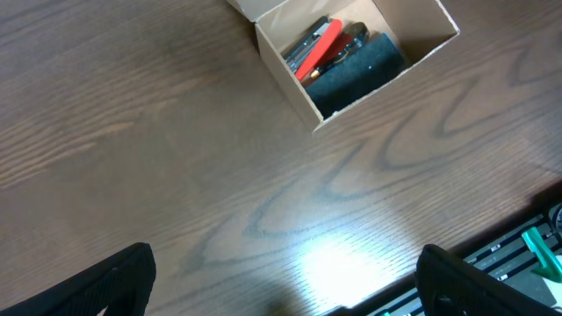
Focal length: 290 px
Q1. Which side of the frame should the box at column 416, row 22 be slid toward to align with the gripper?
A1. Left.

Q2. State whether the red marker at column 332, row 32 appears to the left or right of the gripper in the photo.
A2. Right.

